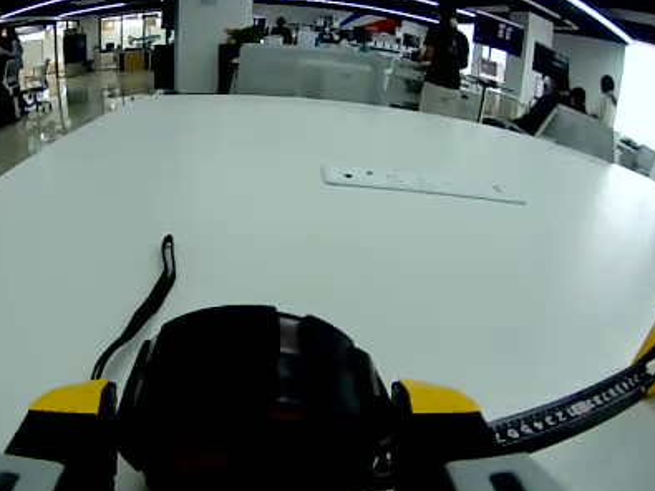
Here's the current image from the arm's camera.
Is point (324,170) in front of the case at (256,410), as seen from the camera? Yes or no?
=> no
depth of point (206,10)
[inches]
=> 158.7 inches
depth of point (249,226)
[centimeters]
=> 29.5 centimeters
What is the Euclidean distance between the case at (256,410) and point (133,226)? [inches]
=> 10.0 inches
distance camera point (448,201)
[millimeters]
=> 405 millimeters
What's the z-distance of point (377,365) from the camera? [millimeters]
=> 189 millimeters
